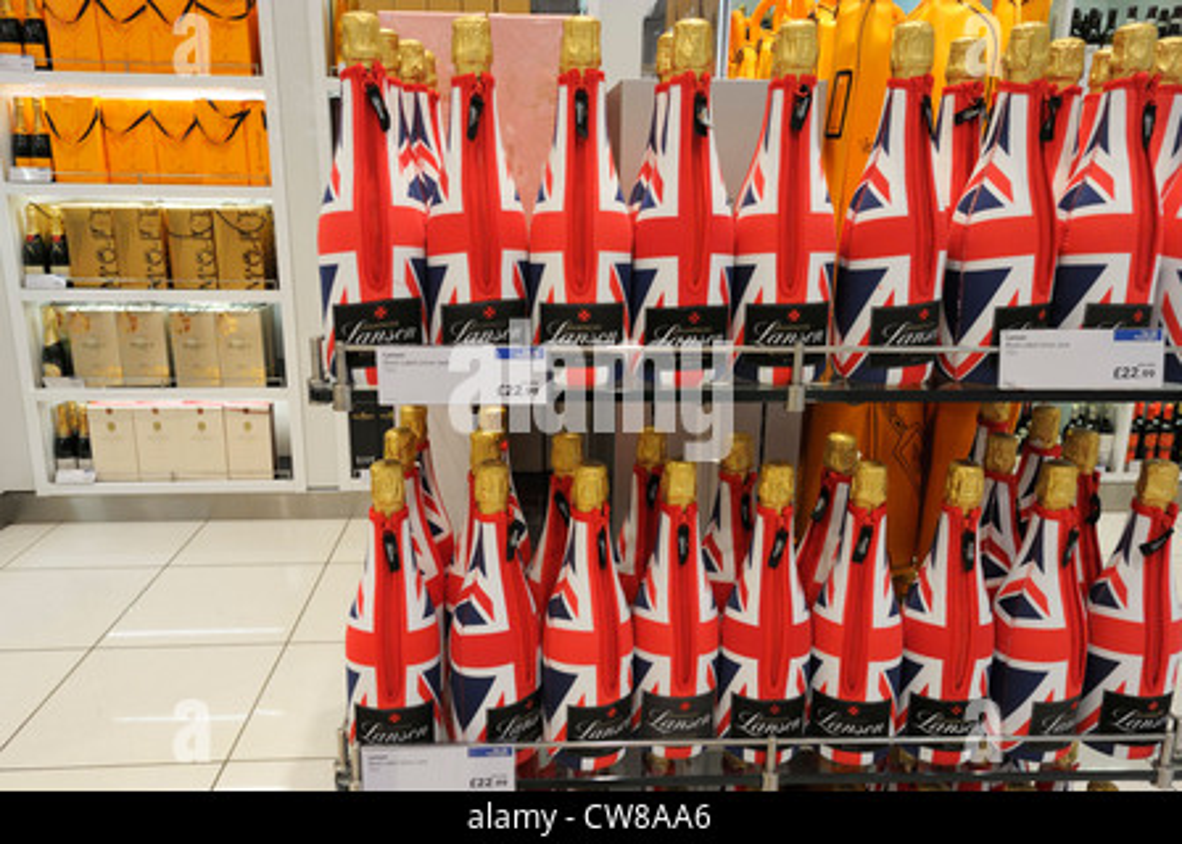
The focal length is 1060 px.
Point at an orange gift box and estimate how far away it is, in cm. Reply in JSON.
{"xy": [77, 138], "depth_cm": 250.8}
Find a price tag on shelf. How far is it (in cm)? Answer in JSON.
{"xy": [1083, 360], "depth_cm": 94.3}
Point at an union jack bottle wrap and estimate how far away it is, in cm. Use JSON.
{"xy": [370, 201], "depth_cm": 94.6}
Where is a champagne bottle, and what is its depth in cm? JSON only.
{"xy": [589, 634], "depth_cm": 105.2}
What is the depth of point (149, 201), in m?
2.647
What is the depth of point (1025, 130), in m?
0.974
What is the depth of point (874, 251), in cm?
97.6
